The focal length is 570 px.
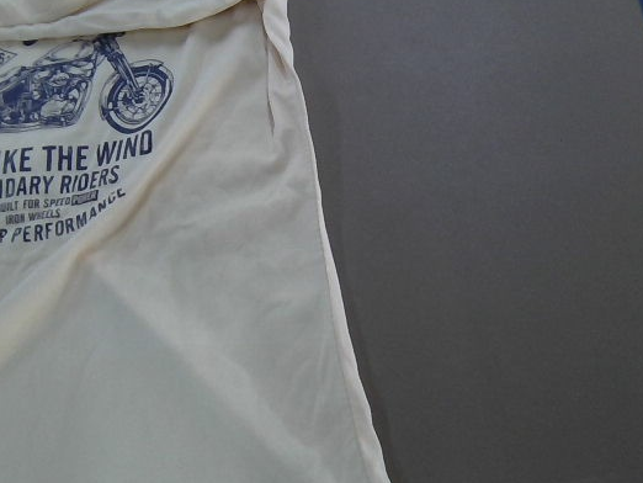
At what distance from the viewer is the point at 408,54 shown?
1.172ft

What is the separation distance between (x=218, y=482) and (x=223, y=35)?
0.274m

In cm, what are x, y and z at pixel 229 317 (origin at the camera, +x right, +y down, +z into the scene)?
(-5.1, 4.2, 31.3)

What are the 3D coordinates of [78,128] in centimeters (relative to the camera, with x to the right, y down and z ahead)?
(-15.5, -7.2, 36.5)

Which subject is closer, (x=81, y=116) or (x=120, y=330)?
(x=120, y=330)

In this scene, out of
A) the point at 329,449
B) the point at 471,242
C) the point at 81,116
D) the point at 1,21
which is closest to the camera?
the point at 329,449

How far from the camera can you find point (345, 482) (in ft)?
0.902

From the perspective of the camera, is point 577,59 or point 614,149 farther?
point 577,59

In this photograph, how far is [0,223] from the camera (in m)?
0.344

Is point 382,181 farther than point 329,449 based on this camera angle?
Yes

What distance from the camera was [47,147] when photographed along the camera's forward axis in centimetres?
35.9

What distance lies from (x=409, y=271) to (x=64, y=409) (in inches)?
7.97

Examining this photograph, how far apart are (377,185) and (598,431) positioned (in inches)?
6.73

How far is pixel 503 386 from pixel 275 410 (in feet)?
0.384

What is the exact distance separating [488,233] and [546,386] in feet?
0.279

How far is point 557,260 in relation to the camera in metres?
0.305

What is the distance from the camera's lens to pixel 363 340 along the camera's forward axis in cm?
30.3

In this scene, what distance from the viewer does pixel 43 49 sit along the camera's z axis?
0.392 meters

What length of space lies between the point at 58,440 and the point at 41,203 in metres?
0.140

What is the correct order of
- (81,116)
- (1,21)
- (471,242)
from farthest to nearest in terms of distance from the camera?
(1,21) > (81,116) > (471,242)

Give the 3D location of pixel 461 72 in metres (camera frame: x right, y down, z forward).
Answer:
(0.085, -0.102, 0.349)

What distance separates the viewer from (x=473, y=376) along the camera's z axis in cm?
29.1

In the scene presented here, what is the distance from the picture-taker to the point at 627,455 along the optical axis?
0.271m
